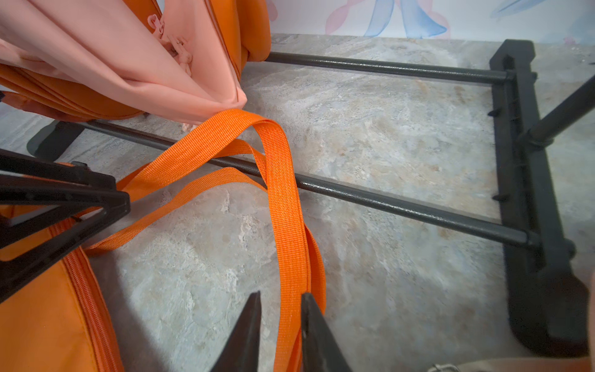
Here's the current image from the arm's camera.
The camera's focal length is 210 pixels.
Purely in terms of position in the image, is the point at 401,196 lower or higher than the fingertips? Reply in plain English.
The point at 401,196 is higher in the image.
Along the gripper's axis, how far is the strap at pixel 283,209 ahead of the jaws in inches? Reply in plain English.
Looks like 3.3 in.
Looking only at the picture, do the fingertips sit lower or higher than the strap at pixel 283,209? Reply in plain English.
The fingertips are lower in the picture.
